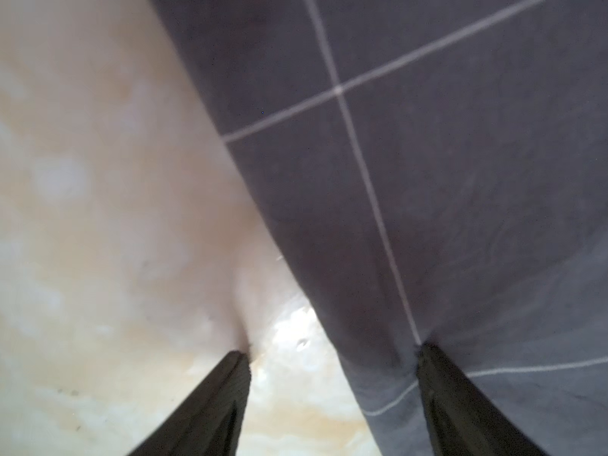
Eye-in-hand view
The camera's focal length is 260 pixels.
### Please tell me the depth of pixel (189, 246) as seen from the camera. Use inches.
Approximately 3.5 in.

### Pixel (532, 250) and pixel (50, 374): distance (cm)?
Approximately 18.7 cm.

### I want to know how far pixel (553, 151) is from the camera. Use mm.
Approximately 61 mm.

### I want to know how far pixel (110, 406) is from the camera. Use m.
Approximately 0.120 m.

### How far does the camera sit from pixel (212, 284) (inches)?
Approximately 3.7 in.

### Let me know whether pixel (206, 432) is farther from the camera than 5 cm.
Yes.

